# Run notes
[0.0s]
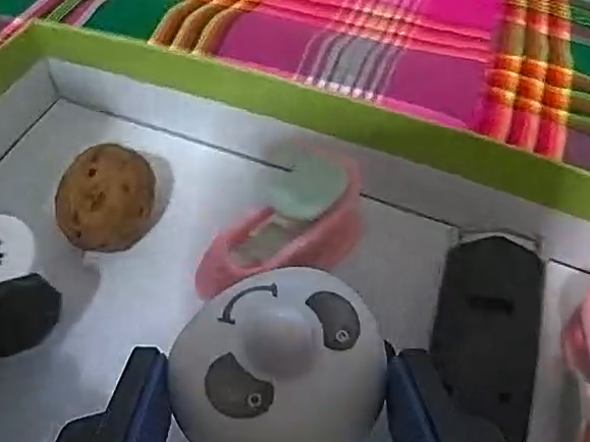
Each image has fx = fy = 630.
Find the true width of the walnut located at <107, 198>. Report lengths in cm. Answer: 2.8 cm.
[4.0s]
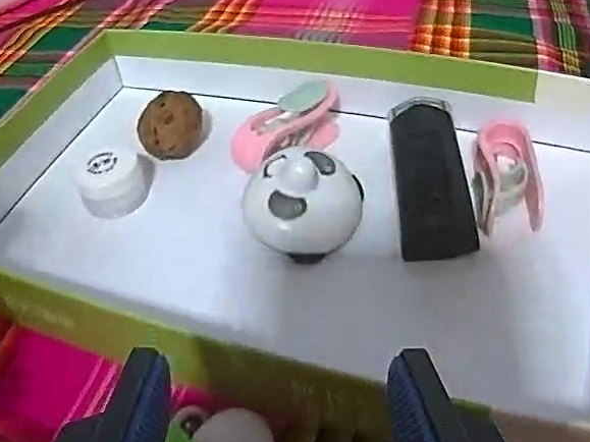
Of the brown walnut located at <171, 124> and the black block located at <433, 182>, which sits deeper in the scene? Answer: The brown walnut.
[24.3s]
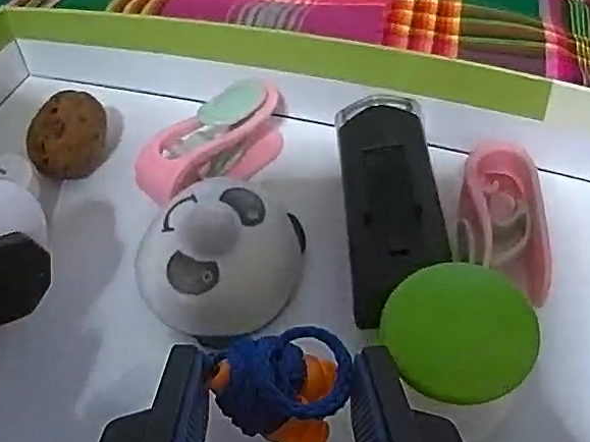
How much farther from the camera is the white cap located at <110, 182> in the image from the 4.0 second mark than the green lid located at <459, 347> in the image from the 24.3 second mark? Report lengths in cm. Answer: 11.4 cm.
